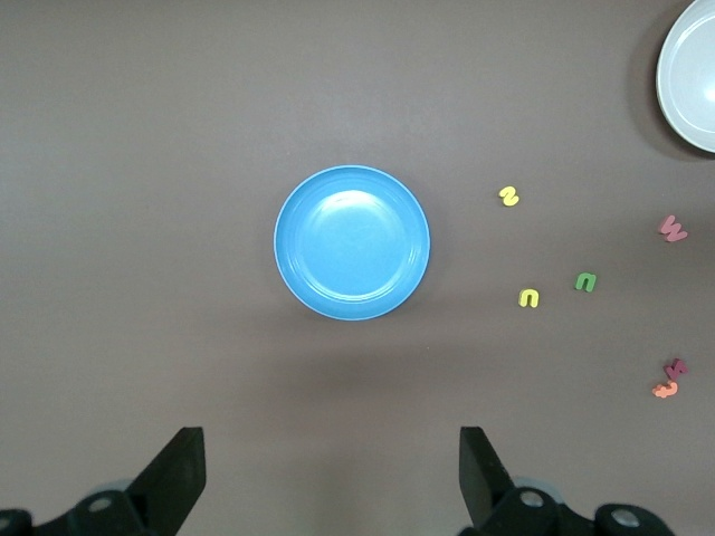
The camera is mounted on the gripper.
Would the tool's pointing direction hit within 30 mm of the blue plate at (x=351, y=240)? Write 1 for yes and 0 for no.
0
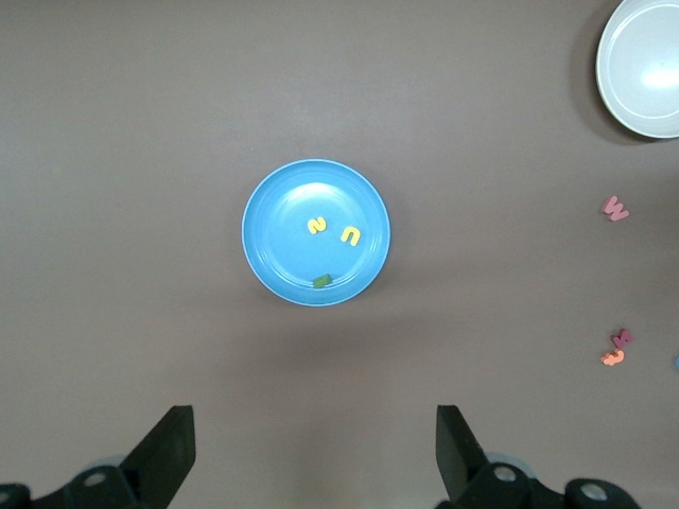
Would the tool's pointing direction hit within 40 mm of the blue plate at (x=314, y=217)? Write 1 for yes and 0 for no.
0
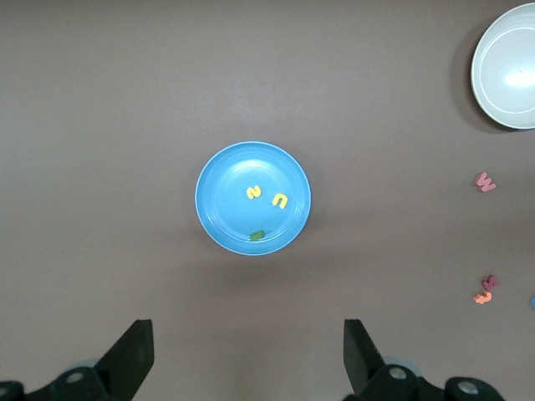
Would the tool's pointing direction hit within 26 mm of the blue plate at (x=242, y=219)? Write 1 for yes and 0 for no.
0
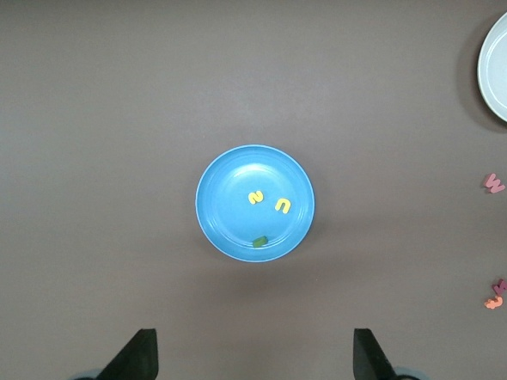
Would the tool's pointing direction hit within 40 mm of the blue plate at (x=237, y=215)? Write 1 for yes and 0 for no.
0
